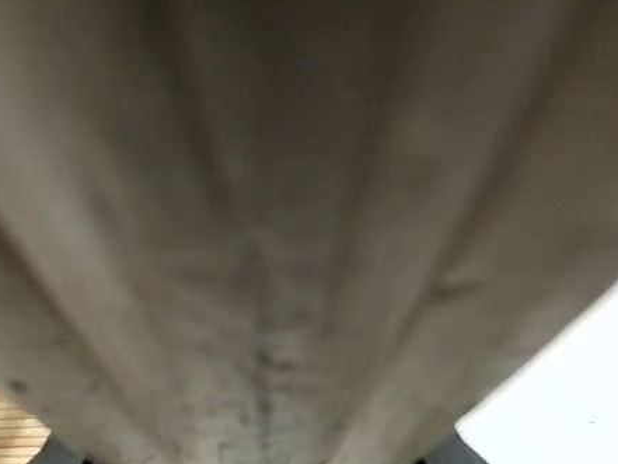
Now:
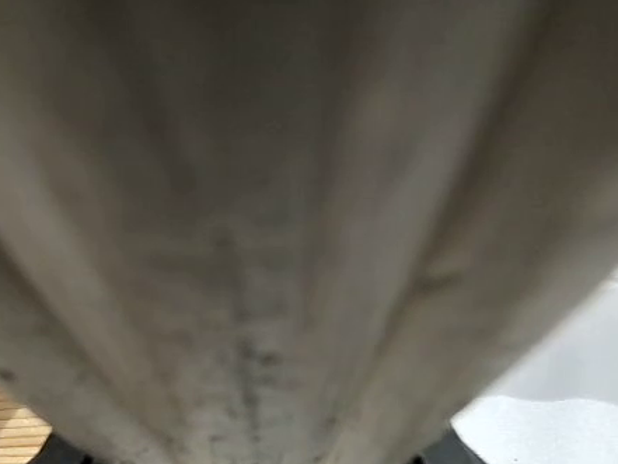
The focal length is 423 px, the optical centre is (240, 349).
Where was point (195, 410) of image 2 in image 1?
moved
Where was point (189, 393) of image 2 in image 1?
moved
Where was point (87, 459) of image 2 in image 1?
on the gripper
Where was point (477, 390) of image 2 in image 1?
on the gripper
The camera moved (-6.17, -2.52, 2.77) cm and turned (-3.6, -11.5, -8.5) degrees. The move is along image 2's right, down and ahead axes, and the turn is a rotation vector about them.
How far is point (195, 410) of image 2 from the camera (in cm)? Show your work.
Same point in image 1: it moved, so can't triangulate
Estimated depth ≈ 5.2 cm
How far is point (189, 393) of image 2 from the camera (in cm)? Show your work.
Same point in image 1: it moved, so can't triangulate
Estimated depth ≈ 5.0 cm
